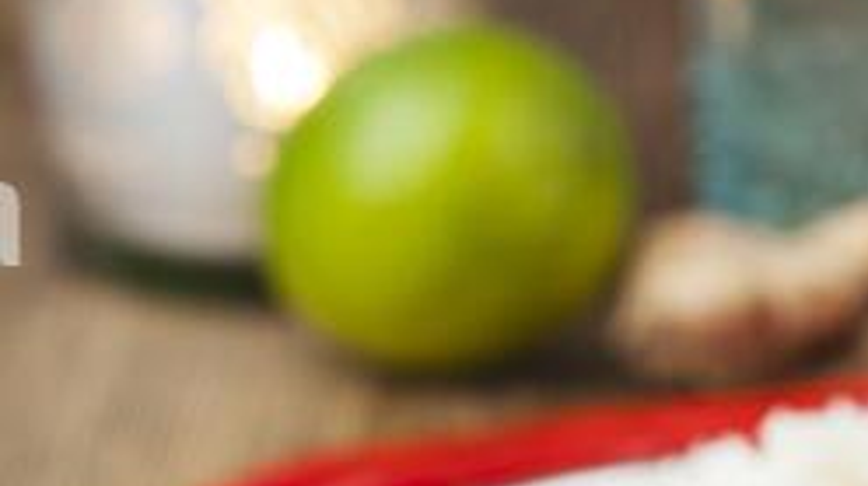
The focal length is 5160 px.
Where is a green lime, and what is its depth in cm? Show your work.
Pixel: (449, 201)
Endpoints: (278, 288), (614, 117)
Span in pixels = sqrt((614 - 278)**2 + (288 - 117)**2) = 377 px
Real span ~ 7.0 cm
Distance from the camera = focal length * real span / span in pixels = 5160 * 7.0 / 377 = 95.8 cm
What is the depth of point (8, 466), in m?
0.940
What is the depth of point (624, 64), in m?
1.122
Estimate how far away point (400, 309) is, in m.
0.962
